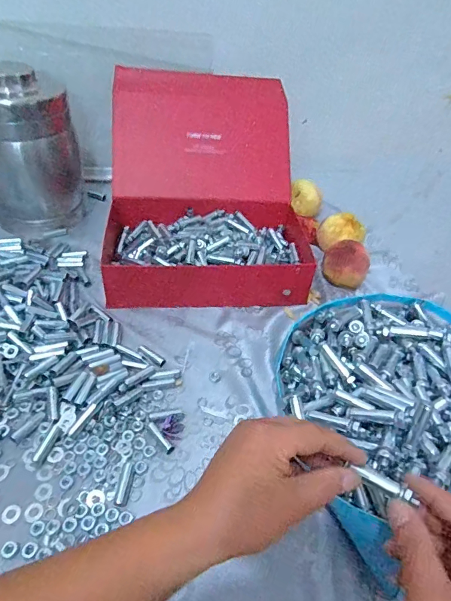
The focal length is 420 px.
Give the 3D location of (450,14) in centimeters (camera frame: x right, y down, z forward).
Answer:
(46.6, -59.5, 86.4)

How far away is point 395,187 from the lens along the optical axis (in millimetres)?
1146

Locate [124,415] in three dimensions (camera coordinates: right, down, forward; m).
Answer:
(-0.112, 0.128, 0.462)

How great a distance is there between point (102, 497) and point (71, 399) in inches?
4.44

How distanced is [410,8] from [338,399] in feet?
2.81

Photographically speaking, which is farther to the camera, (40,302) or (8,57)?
(8,57)

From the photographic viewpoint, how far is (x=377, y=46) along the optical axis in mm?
879

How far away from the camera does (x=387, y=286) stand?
2.269 ft

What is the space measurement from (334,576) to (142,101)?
2.272 feet

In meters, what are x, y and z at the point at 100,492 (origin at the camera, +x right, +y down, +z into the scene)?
(-0.122, 0.188, 0.407)

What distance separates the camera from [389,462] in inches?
13.44

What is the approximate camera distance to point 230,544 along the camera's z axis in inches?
10.67

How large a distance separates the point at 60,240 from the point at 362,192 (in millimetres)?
770

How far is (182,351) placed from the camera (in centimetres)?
54.6

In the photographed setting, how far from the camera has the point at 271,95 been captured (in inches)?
29.19

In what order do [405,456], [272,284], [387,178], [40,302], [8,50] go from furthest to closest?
[387,178] > [8,50] > [272,284] > [40,302] > [405,456]

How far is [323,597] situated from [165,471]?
182mm

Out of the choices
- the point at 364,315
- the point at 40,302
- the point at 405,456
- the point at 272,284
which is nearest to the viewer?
the point at 405,456

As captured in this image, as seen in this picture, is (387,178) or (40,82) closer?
(40,82)

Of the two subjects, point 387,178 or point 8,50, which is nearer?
point 8,50

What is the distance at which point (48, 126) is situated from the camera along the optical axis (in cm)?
63.3

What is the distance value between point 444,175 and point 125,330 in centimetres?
106.1

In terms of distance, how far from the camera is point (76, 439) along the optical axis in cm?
44.1
